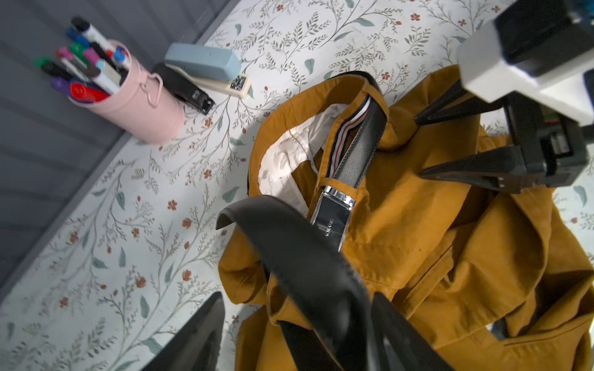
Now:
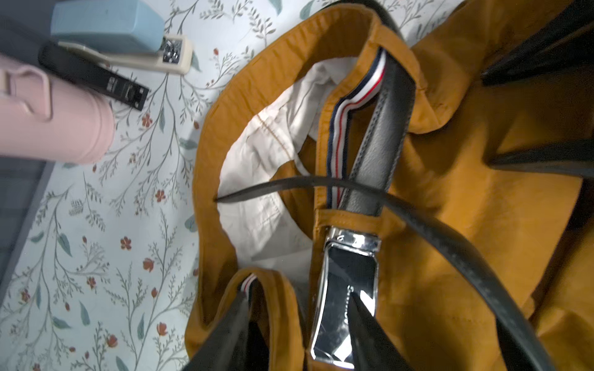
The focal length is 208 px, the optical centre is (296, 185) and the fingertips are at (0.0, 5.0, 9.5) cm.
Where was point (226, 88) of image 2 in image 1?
[275, 110]
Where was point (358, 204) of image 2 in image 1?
[345, 177]
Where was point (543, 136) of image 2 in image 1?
[448, 160]
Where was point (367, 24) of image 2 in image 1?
[362, 83]
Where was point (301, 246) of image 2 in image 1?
[303, 209]
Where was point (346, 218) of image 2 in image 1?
[336, 183]
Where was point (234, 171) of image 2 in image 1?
[269, 162]
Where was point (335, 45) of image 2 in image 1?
[343, 96]
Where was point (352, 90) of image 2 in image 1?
[351, 114]
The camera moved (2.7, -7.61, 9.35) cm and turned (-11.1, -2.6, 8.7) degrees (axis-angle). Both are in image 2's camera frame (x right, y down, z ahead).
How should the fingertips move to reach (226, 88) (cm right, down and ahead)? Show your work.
Match in image 1: (275, 110)
Lens distortion: small
With the camera's turn undone = (275, 110) rotated by (11.1, 2.6, -8.7) degrees = (268, 65)
Disparity in x = 268 − 226 = 42 px
Pixels from centre = 268 − 296 = -28 px
Depth = (focal length × move right − pixels from centre × move ahead) ÷ disparity = (208 × 2.7 − (-28) × 9.35) ÷ 42 = (561.6 − (-261.8)) ÷ 42 = 823.4 ÷ 42 = 19.6 cm
Right of the camera ≈ -6.6 cm
Down from the camera ≈ -8.5 cm
Offset = (right, down, depth) − fingertips = (-6.6, -8.5, 19.6) − (0.0, 5.0, 9.5) = (-6.6, -13.5, 10.1) cm
Between the fingers? no
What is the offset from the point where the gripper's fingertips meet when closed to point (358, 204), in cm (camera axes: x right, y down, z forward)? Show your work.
Match in image 1: (345, 177)
Lens distortion: small
With the camera's turn undone = (345, 177) rotated by (11.1, 2.6, -8.7) degrees = (352, 127)
Disparity in y = 127 − 204 = -77 px
Pixels from centre = 127 − 185 = -58 px
Depth = (focal length × move down − pixels from centre × move ahead) ÷ disparity = (208 × (-7.61) − (-58) × 9.35) ÷ (-77) = (-1582.88 − (-542.3)) ÷ (-77) = -1040.58 ÷ (-77) = 13.5 cm
Right of the camera = (x − centre x) × depth ÷ focal length = (358 − 296) × 13.5 ÷ 208 = 4.0 cm
Down from the camera = (y − centre y) × depth ÷ focal length = (204 − 185) × 13.5 ÷ 208 = 1.2 cm
Offset = (right, down, depth) − fingertips = (4.0, 1.2, 13.5) − (0.0, 5.0, 9.5) = (4.0, -3.8, 4.0) cm
Between the fingers? no
